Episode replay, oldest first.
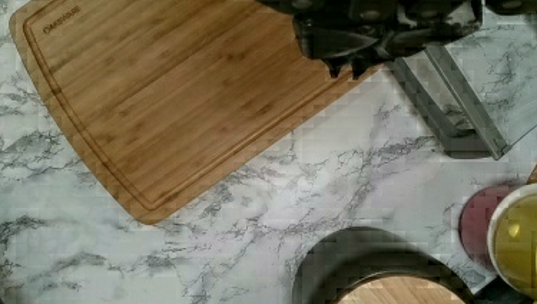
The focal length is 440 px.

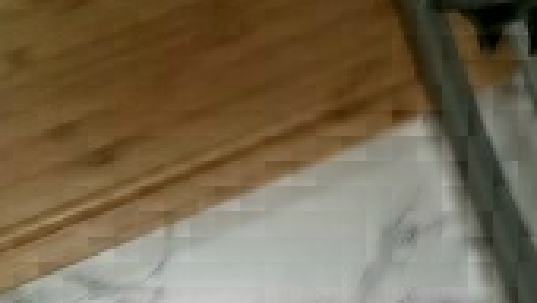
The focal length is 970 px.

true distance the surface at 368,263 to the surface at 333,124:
6.7 cm
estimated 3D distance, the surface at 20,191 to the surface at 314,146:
12.6 cm
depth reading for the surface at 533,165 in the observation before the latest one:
51.6 cm
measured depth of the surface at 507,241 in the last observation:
42.1 cm
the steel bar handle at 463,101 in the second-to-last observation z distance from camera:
43.9 cm
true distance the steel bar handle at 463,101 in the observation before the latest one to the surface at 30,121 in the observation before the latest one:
47.7 cm
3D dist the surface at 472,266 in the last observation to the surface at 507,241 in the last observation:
3.7 cm
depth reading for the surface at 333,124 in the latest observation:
43.4 cm
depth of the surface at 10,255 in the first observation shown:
51.5 cm
